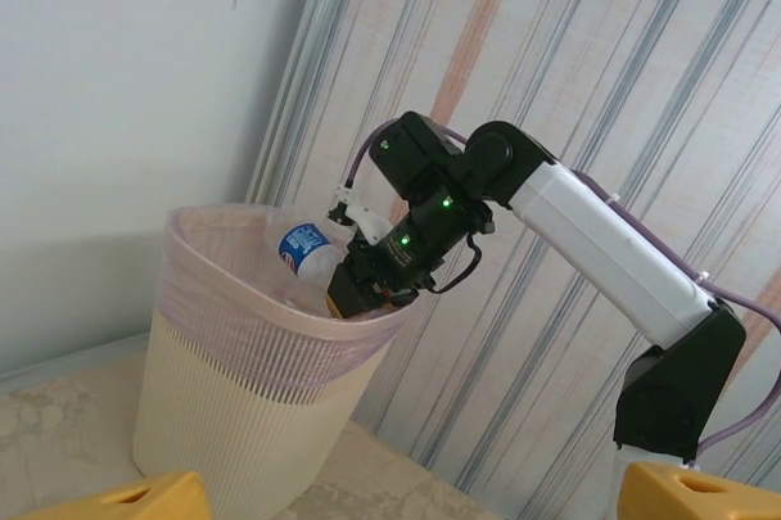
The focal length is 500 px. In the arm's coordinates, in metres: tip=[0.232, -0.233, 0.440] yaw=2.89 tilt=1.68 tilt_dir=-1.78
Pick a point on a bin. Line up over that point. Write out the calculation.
Bin: at (253, 385)
Going straight down, the gripper lands: below the picture
Gap right in the picture ≈ -0.076 m
Gap up in the picture ≈ 0.344 m
Picture right, in the arm's axes = (cos(yaw), sin(yaw)) = (cos(2.89), sin(2.89)) = (-0.969, 0.249)
Picture up, in the arm's axes = (-sin(yaw), cos(yaw)) = (-0.249, -0.969)
Move = gap right × picture right + gap up × picture up = -0.076 × (-0.969, 0.249) + 0.344 × (-0.249, -0.969) = (-0.012, -0.352) m
New position = tip + move = (0.232, -0.233) + (-0.012, -0.352) = (0.220, -0.585) m
Distance to move = √((-0.012)² + (-0.352)²) = 0.352 m
Lined up before moving (within 0.02 m)? 0.352 ≥ 0.02, so no
